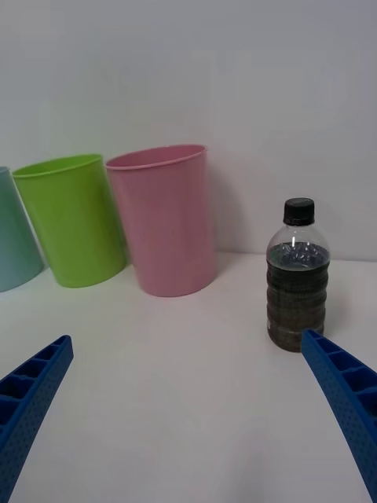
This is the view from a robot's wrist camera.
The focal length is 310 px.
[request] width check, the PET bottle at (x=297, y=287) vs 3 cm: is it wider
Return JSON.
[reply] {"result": true}
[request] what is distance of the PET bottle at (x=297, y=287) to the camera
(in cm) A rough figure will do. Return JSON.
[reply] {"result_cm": 33}
